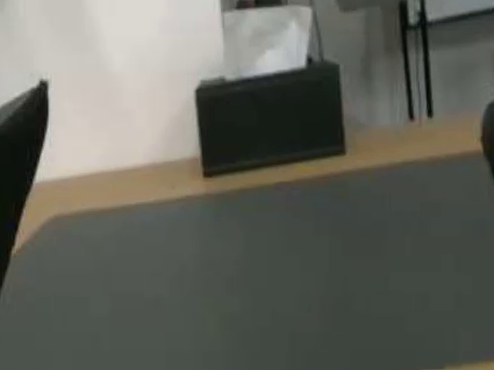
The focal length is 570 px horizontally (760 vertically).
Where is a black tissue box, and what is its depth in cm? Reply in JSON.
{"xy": [273, 120], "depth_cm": 77.3}
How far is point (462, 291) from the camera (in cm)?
36.8
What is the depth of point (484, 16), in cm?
284.3
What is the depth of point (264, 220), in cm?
56.9
